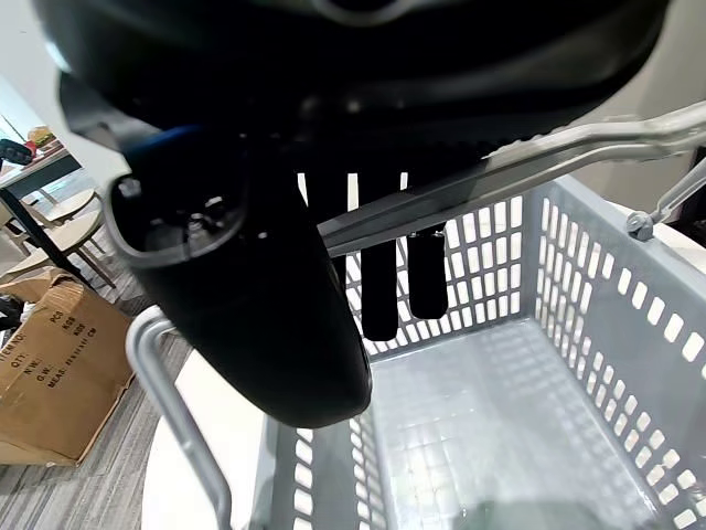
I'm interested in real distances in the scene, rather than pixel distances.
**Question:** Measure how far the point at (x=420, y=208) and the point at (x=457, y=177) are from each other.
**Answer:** 15 millimeters

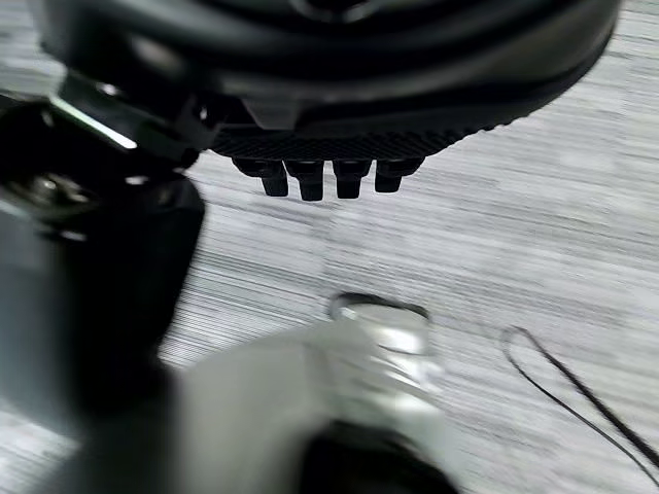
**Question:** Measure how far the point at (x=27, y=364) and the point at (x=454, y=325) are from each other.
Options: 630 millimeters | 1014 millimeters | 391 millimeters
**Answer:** 630 millimeters

